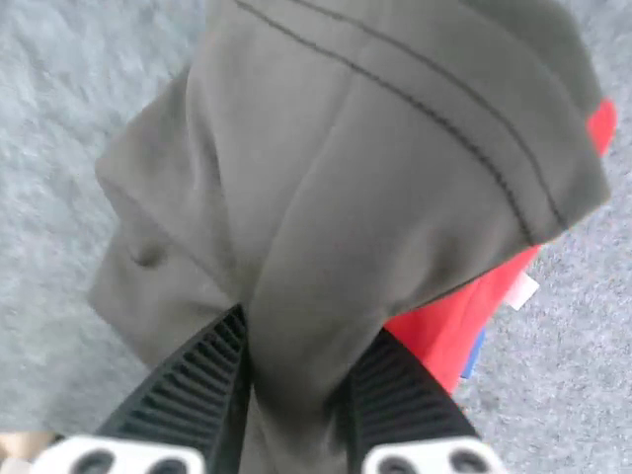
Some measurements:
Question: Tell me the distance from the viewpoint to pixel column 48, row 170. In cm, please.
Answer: Roughly 22.1 centimetres.

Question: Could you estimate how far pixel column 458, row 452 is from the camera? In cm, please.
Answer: Approximately 7.4 centimetres.

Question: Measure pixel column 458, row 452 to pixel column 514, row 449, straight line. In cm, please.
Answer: That's roughly 28.2 centimetres.

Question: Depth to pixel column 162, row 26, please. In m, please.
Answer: 0.211 metres from the camera.

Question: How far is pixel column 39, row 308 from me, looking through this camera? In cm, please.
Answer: Maybe 23.8 centimetres.

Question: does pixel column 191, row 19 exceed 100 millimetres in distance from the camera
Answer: Yes

